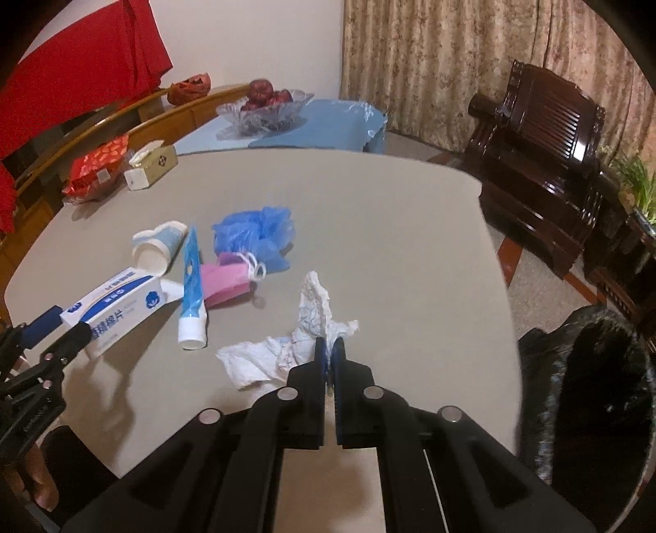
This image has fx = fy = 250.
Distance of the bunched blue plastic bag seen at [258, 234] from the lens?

9.7 inches

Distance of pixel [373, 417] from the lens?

2.8 inches

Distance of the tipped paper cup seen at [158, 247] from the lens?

9.8 inches

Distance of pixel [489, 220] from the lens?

44.0 inches

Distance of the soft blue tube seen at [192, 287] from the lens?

8.5 inches

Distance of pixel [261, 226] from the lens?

10.0 inches

